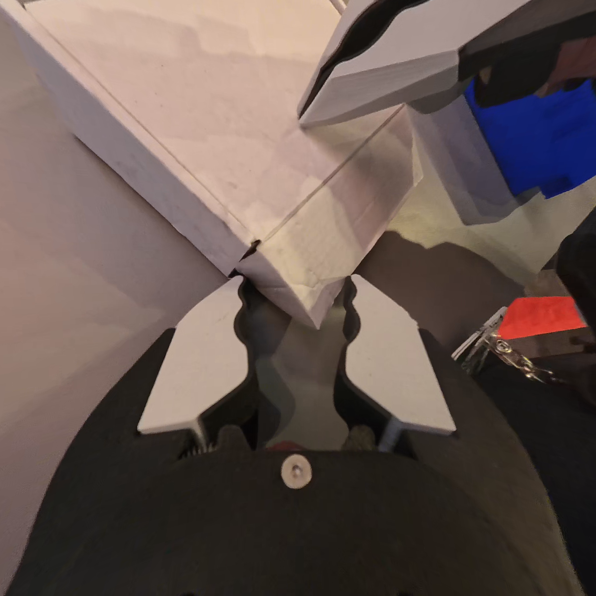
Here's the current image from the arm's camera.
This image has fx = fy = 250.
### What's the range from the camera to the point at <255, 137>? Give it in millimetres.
About 110 mm.

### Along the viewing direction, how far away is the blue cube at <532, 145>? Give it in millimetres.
Roughly 271 mm from the viewpoint.

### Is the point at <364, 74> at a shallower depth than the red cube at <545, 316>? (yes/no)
Yes.

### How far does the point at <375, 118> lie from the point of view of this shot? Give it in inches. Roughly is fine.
Its depth is about 6 in.

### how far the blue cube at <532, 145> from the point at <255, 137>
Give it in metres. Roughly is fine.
That's roughly 0.33 m.

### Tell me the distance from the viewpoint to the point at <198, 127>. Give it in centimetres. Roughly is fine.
It's roughly 10 cm from the lens.

